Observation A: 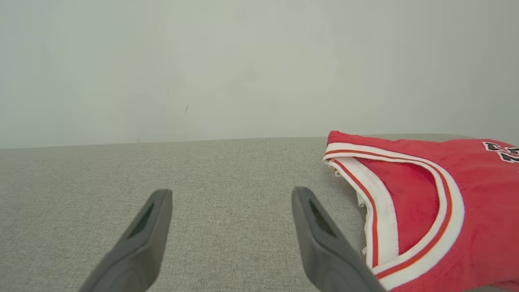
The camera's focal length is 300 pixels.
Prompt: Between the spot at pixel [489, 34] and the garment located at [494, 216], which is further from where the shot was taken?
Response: spot at pixel [489, 34]

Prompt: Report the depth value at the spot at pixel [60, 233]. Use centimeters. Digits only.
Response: 26.0

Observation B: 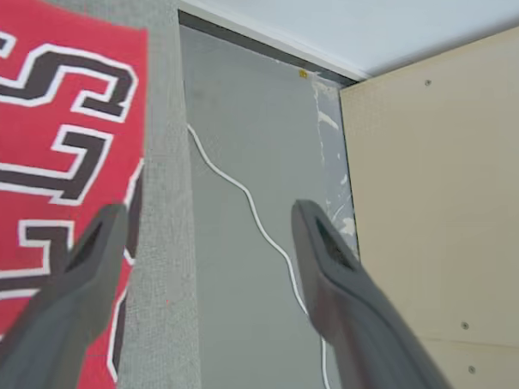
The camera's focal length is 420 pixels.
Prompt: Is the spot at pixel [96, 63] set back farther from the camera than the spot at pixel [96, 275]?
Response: yes

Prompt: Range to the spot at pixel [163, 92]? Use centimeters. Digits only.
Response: 27.0

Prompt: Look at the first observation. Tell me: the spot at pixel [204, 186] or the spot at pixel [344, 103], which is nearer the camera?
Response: spot at pixel [204, 186]

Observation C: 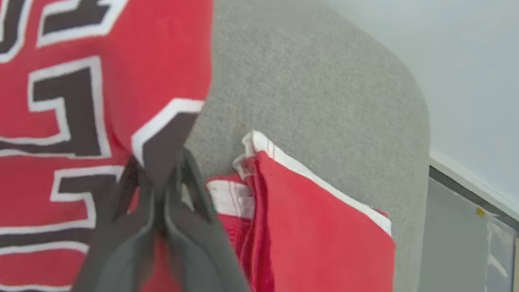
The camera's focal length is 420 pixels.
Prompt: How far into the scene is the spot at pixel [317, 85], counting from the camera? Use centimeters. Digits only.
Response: 35.8

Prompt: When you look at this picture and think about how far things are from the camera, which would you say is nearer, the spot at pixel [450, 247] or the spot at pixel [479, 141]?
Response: spot at pixel [479, 141]

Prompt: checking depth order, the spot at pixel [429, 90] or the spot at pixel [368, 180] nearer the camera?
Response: spot at pixel [368, 180]

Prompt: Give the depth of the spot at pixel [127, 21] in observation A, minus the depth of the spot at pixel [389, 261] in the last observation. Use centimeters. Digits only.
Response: 24.8

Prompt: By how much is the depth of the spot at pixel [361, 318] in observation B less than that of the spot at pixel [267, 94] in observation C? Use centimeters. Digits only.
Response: 23.8

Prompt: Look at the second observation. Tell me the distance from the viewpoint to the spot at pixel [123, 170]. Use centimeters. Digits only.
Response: 22.5

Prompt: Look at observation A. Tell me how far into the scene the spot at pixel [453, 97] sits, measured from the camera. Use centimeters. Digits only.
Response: 62.3

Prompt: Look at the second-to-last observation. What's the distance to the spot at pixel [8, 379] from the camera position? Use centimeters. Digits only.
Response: 5.8

